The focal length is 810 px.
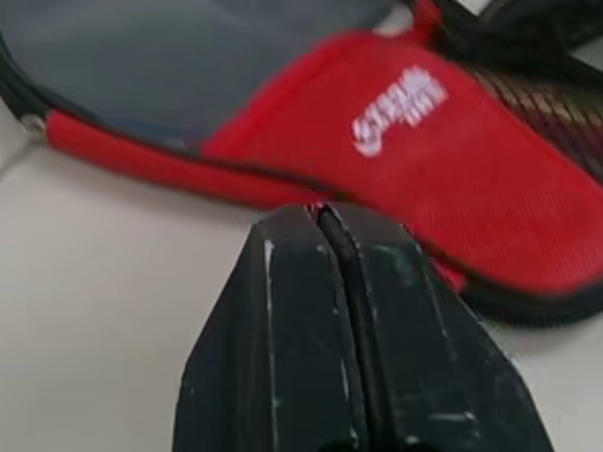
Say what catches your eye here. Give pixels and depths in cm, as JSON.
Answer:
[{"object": "paddle-shaped case", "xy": [416, 161], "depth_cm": 23.6}]

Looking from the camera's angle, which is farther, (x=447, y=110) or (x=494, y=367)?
(x=447, y=110)

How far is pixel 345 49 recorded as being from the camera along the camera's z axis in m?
0.26

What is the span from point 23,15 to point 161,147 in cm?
11.1

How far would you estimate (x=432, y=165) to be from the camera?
23.5 centimetres

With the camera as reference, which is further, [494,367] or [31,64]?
[31,64]

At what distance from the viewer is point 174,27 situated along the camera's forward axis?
304 mm

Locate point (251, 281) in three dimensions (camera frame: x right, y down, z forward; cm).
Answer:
(-0.5, 0.5, 7.5)

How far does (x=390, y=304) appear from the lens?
0.07 m

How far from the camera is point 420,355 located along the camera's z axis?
68 millimetres

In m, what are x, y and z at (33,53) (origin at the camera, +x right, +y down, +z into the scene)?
(-0.100, -0.064, 0.292)

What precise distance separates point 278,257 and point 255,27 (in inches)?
9.51

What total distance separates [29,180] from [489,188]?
0.14 m

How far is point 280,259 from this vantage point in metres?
0.07

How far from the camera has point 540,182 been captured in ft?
0.76

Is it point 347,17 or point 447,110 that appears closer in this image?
point 447,110

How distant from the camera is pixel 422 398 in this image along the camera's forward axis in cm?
6.5
